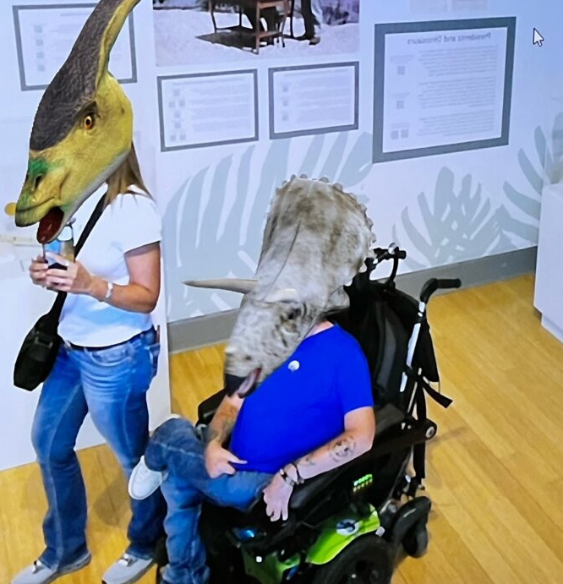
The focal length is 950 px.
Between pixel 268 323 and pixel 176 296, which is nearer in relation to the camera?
pixel 268 323

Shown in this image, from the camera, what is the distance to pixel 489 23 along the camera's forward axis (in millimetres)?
3722

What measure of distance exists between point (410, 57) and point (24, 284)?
5.79ft

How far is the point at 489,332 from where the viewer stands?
3825 millimetres

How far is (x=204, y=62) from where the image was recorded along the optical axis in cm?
331

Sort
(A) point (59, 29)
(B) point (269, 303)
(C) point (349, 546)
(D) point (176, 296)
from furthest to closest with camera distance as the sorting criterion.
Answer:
(D) point (176, 296)
(A) point (59, 29)
(C) point (349, 546)
(B) point (269, 303)

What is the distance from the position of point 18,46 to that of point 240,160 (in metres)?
0.90

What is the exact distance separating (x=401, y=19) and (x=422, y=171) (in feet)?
2.11

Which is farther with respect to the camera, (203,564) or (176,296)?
(176,296)

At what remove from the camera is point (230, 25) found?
3.29 metres

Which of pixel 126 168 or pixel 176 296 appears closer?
pixel 126 168

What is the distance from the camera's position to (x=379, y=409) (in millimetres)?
2272

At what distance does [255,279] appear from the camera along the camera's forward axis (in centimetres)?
192

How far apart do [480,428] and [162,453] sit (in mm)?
1405

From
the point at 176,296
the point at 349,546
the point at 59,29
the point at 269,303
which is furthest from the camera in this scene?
the point at 176,296

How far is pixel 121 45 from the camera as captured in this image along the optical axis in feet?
10.4

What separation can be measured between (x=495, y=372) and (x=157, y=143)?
151 centimetres

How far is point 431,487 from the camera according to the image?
2955mm

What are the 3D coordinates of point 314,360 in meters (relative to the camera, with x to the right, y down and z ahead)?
(0.07, 0.15, 2.02)

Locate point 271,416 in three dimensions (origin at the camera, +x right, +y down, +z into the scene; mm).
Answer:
(-21, 270, 2082)

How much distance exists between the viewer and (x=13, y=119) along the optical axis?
3.07 meters

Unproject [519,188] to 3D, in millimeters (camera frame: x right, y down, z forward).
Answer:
(1053, -459, 4143)

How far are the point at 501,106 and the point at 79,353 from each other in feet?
7.79
